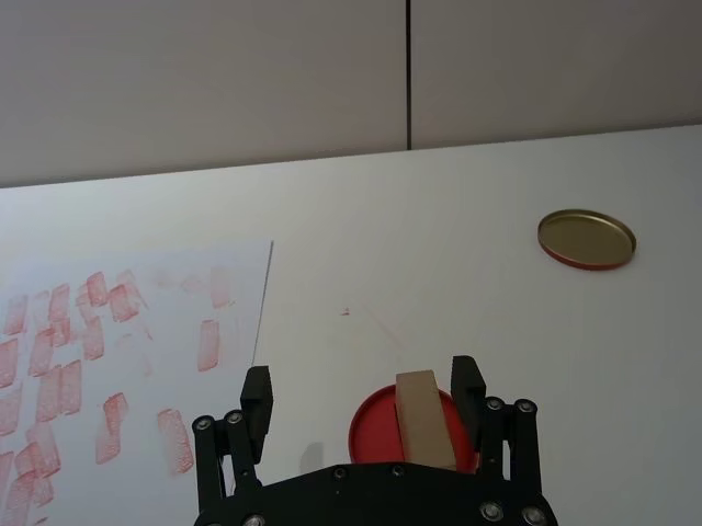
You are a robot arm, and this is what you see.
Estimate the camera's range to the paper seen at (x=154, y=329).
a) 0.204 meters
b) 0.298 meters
b)
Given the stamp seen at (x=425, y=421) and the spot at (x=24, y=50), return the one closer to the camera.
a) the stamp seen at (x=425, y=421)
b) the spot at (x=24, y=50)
a)
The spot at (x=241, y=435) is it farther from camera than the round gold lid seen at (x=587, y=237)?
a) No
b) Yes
a)
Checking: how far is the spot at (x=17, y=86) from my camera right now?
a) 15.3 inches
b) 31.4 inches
a)
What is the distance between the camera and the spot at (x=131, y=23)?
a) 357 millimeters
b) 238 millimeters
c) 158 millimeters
a)
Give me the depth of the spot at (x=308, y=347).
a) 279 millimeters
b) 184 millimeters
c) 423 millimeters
a)
